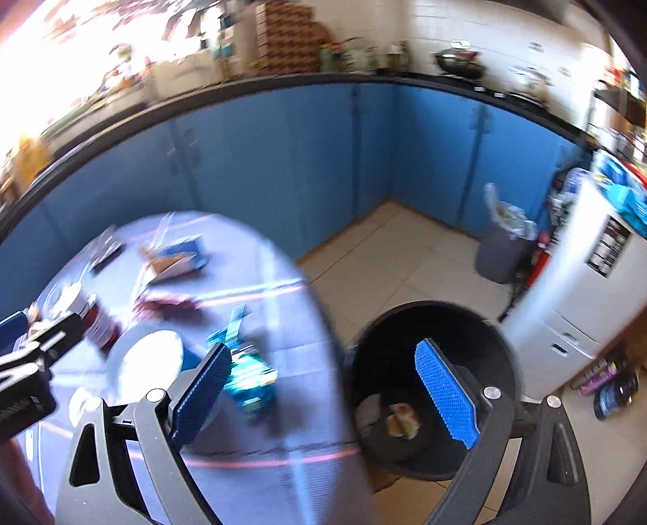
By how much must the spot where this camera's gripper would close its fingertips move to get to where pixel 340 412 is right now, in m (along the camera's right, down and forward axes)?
(0.011, 0.059, 0.024)

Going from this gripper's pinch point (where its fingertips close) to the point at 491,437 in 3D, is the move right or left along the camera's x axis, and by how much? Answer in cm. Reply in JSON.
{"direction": "right", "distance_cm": 4.5}

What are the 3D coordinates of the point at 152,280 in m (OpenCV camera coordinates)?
(-0.199, 0.007, 0.241)

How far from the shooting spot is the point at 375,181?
48.95 inches

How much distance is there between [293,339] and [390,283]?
886 mm

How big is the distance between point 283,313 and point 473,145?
1.19m

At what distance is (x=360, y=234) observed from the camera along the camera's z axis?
49.44 inches

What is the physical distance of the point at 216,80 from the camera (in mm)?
751

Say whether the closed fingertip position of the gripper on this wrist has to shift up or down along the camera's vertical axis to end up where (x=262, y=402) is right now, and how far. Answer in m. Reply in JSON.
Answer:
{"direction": "down", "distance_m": 0.046}

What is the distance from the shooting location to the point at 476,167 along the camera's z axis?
94.7 cm

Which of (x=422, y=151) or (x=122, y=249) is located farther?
(x=422, y=151)

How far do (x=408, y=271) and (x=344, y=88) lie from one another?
82.2cm

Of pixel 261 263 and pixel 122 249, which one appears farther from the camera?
pixel 122 249

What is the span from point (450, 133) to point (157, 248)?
4.079 feet

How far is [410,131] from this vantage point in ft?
3.54

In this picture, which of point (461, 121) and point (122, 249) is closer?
point (122, 249)

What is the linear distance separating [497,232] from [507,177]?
30.4 cm

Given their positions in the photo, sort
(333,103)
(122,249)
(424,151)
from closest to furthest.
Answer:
(122,249) → (333,103) → (424,151)

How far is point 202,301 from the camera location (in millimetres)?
225

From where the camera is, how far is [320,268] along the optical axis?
109.6cm

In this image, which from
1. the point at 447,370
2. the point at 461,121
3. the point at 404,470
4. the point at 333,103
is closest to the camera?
the point at 447,370

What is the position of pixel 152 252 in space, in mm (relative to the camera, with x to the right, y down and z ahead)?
(-201, -26, 243)

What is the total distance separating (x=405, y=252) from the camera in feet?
3.79

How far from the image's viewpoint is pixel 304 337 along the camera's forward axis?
19.6cm

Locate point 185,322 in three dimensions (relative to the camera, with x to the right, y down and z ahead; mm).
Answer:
(-131, 46, 208)

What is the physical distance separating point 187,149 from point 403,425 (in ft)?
2.53

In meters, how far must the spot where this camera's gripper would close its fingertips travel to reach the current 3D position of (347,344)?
0.74
